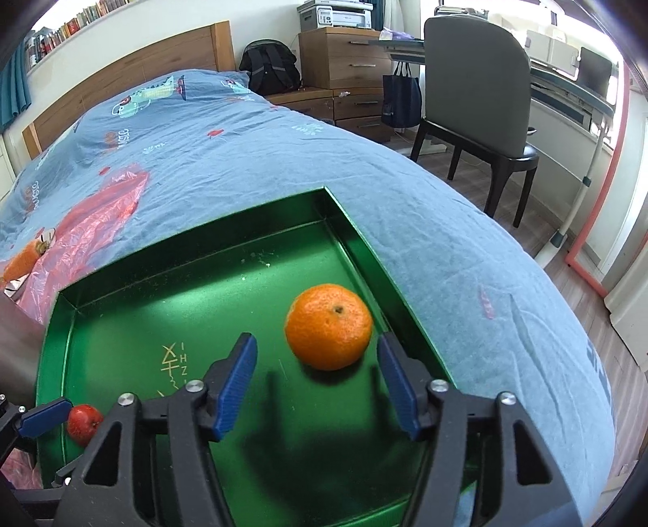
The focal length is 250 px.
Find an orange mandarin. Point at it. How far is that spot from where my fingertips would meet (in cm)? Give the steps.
Where the fingertips would meet: at (318, 340), depth ≈ 12.9 cm
Orange mandarin: at (329, 326), depth ≈ 11.4 cm
Ahead = object depth − fingertip depth = 11.4 − 12.9 = -1.5 cm
Right of the fingertips ≈ 0.5 cm
Down from the fingertips ≈ -1.1 cm
Distance = √(ahead² + right² + down²) = √((-1.5)² + 0.5² + (-1.1)²) = 1.9 cm
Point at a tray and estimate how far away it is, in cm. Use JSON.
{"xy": [203, 300], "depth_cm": 17.2}
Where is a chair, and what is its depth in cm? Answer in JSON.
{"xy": [478, 101], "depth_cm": 52.0}
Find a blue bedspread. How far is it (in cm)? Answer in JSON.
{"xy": [243, 162], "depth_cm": 31.7}
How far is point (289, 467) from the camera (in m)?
0.10
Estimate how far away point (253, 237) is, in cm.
20.6
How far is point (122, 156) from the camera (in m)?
0.52
